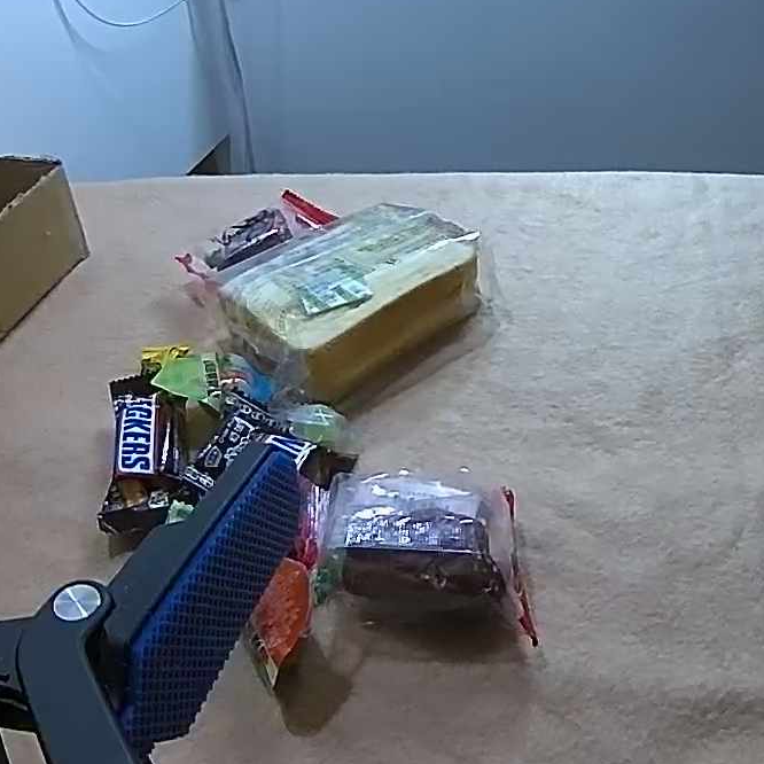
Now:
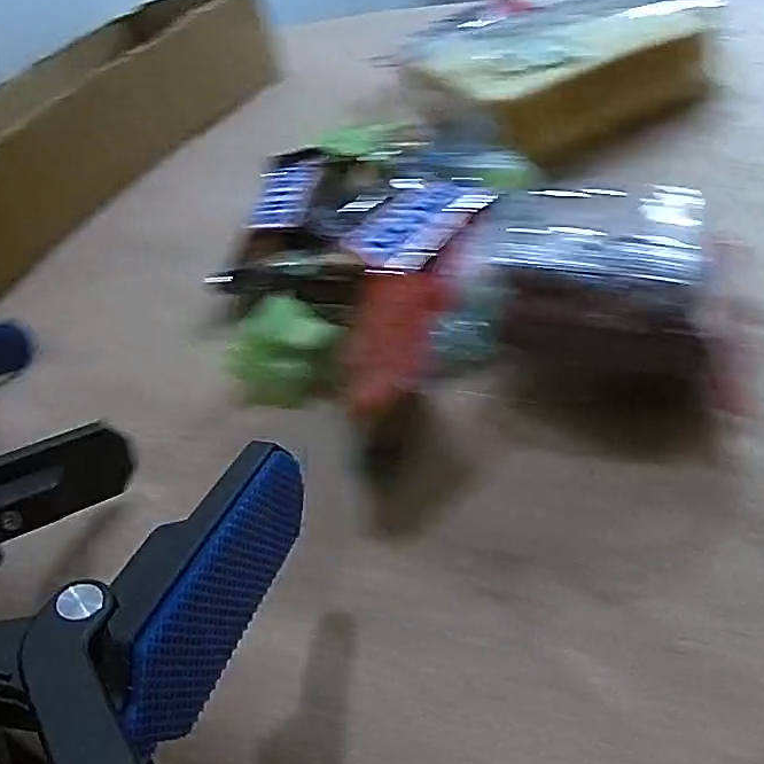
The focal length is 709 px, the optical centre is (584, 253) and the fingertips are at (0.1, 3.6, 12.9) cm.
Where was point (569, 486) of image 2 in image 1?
[415, 685]
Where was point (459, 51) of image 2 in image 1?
[262, 288]
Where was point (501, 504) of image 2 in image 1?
[371, 702]
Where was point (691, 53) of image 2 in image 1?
[464, 278]
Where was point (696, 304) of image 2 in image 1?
[485, 539]
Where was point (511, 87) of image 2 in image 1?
[310, 333]
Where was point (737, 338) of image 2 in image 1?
[518, 562]
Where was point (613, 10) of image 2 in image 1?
[391, 235]
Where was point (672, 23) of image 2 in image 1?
[447, 253]
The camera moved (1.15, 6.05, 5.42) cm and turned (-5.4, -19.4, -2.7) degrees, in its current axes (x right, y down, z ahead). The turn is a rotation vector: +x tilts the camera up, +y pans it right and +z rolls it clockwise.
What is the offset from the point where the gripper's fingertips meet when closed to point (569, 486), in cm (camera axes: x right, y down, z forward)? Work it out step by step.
Match in image 1: (415, 685)
Lens distortion: too large to triangulate
Estimated depth ≈ 13.8 cm
Right of the camera ≈ -0.3 cm
Down from the camera ≈ 4.7 cm
From the fingertips = (right, down, depth) - fingertips = (-0.3, 4.7, 13.8) - (0.1, 3.6, 12.9) = (-0.4, 1.1, 0.9) cm
Between the fingers? maybe
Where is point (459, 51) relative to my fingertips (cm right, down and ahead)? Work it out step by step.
Match in image 1: (262, 288)
Lens distortion: significant, but it mostly cancels in the depth
Corrected for the turn = (262, 288) rotated by (5.4, 19.4, 2.7) degrees = (522, 212)
Disparity in y = 212 - 51 = 161 px
Pixels from centre = 212 - 253 = -41 px
Depth = (focal length · move down - pixels from centre · move ahead) / disparity = (709 · 6.05 - (-41) · 5.42) / 161 = (4289.45 - (-222.22)) / 161 = 4511.67 / 161 = 28.0 cm
Right of the camera ≈ -5.2 cm
Down from the camera ≈ -8.3 cm
From the fingertips = (right, down, depth) - fingertips = (-5.2, -8.3, 28.0) - (0.1, 3.6, 12.9) = (-5.3, -11.9, 15.1) cm
Between the fingers? no
